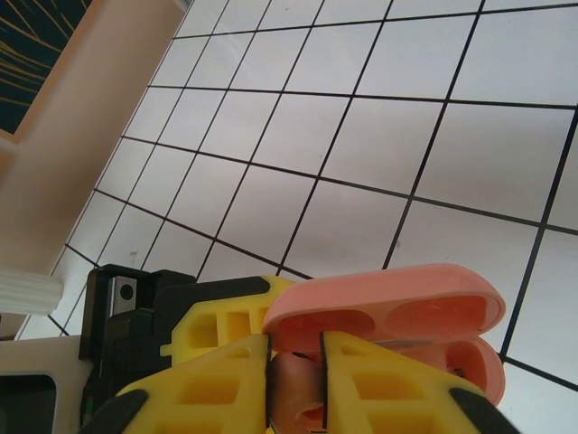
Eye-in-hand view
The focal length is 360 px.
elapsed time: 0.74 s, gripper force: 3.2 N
Q1. In your own frame, how far and which ways do you need to move to touch the open pink charging case at 388,312, in inches?
A1. right: 0.9, then up: 0.6, then back: 0.0

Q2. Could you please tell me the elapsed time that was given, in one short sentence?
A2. The elapsed time given is 0.74 s.

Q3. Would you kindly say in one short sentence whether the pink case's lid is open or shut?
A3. The pink case's lid is open.

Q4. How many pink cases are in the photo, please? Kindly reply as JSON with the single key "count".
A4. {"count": 1}

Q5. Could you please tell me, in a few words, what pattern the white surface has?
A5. A grid of black lines

